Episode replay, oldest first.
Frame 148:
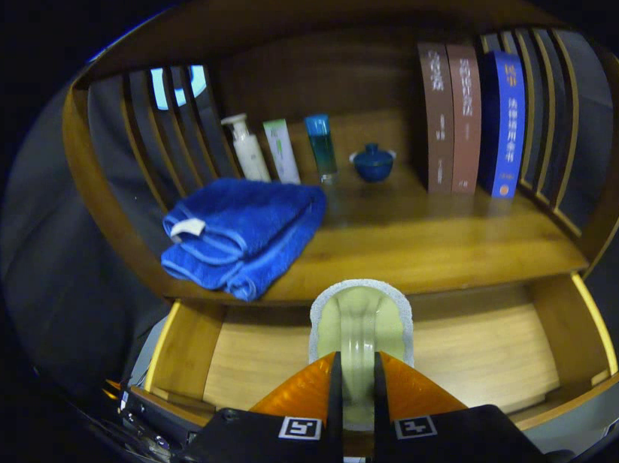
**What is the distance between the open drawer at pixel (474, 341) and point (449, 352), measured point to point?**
about 3.6 centimetres

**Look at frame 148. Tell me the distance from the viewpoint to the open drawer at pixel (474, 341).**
about 21.7 centimetres

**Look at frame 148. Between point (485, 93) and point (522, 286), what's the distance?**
about 32.0 centimetres

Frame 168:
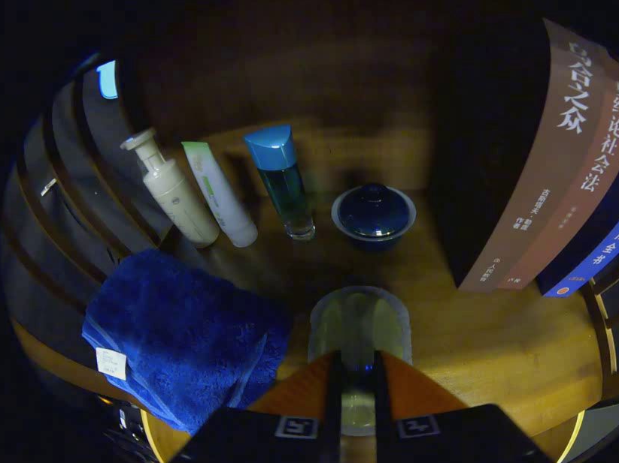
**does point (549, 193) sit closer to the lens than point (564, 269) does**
yep

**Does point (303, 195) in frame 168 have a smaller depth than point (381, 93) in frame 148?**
yep

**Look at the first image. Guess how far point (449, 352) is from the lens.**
about 22.0 centimetres

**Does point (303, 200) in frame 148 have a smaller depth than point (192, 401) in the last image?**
nope

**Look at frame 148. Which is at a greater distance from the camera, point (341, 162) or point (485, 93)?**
point (341, 162)

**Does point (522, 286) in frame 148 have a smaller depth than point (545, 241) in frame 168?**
nope

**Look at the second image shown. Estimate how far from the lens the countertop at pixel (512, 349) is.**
about 12.7 centimetres

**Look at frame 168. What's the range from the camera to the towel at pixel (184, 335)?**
about 14.6 centimetres

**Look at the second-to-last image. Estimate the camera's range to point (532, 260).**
about 17.5 centimetres

